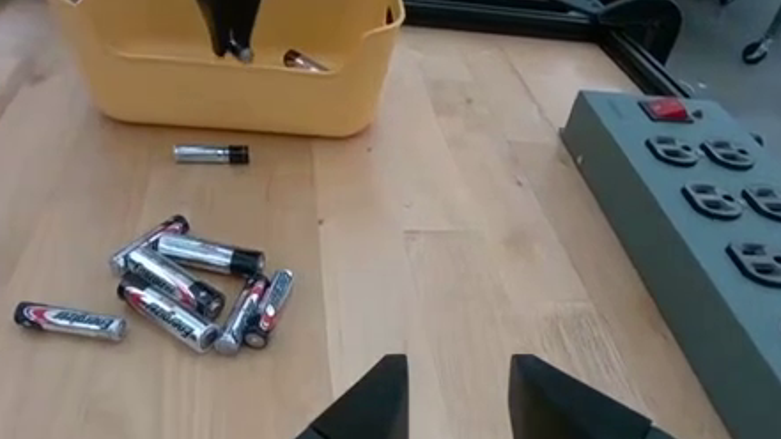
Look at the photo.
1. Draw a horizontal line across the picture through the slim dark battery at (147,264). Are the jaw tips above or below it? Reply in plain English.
The jaw tips appear below the slim dark battery at (147,264) in the picture.
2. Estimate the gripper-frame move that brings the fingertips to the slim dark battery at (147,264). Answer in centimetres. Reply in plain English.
Shift 12.8 cm left, 2.9 cm down and 14.9 cm forward.
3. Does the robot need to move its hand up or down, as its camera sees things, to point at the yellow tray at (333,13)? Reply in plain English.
It's up.
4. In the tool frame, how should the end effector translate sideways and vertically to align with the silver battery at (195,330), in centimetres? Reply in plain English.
The alignment correction needed for the silver battery at (195,330) in the gripper's own frame is 9.8 cm left and 4.7 cm down.
